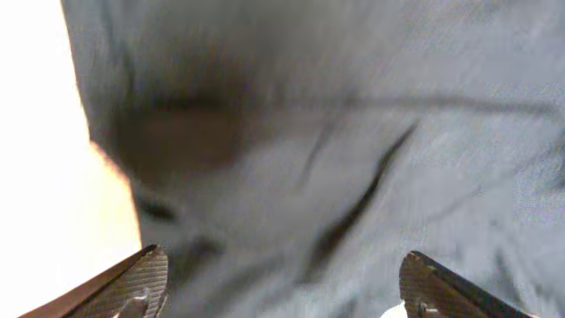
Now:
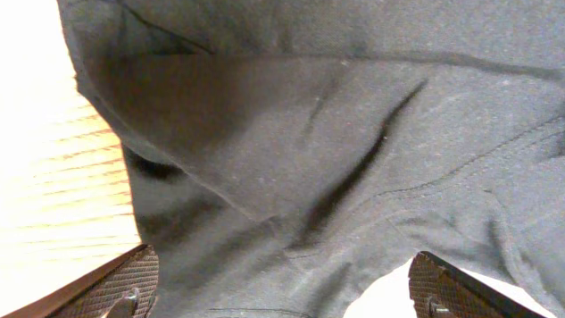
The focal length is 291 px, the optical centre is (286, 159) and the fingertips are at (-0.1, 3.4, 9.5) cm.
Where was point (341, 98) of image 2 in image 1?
[337, 140]
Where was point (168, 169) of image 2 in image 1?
[174, 214]
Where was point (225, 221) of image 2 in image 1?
[230, 260]
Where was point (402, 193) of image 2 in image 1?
[404, 228]
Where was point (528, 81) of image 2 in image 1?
[521, 117]
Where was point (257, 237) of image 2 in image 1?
[262, 275]
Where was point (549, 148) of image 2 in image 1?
[550, 180]
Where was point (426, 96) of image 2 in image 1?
[420, 135]
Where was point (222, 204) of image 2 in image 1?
[226, 244]
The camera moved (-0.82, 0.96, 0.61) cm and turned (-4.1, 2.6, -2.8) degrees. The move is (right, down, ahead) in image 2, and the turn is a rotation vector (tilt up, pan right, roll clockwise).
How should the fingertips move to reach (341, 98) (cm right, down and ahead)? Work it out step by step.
In image 1: (337, 140)
Lens distortion: small
Without the rotation = (337, 140) rotated by (4.1, -2.6, 2.8) degrees = (325, 121)
Parallax in y = 121 - 98 = 23 px
Pixels from centre = 121 - 159 = -38 px
Depth = (focal length * move down - pixels from centre * move ahead) / parallax = (291 * 0.96 - (-38) * 0.61) / 23 = (279.36 - (-23.18)) / 23 = 302.54 / 23 = 13.2 cm
Right of the camera = (x - centre x) * depth / focal length = (341 - 286) * 13.2 / 291 = 2.5 cm
Down from the camera = (y - centre y) * depth / focal length = (98 - 159) * 13.2 / 291 = -2.8 cm
From the fingertips = (right, down, depth) - fingertips = (2.5, -2.8, 13.2) - (-0.1, 3.4, 9.5) = (2.6, -6.2, 3.7) cm
Would the fingertips close on that exact spot? no
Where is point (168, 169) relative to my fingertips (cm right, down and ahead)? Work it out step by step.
In image 1: (174, 214)
Lens distortion: small
Without the rotation = (174, 214) rotated by (4.1, -2.6, 2.8) degrees = (158, 188)
Parallax in y = 188 - 169 = 19 px
Pixels from centre = 188 - 159 = 29 px
Depth = (focal length * move down - pixels from centre * move ahead) / parallax = (291 * 0.96 - 29 * 0.61) / 19 = (279.36 - 17.69) / 19 = 261.67 / 19 = 13.8 cm
Right of the camera = (x - centre x) * depth / focal length = (168 - 286) * 13.8 / 291 = -5.6 cm
Down from the camera = (y - centre y) * depth / focal length = (169 - 159) * 13.8 / 291 = 0.5 cm
From the fingertips = (right, down, depth) - fingertips = (-5.6, 0.5, 13.8) - (-0.1, 3.4, 9.5) = (-5.5, -2.9, 4.3) cm
Would the fingertips close on that exact spot? no
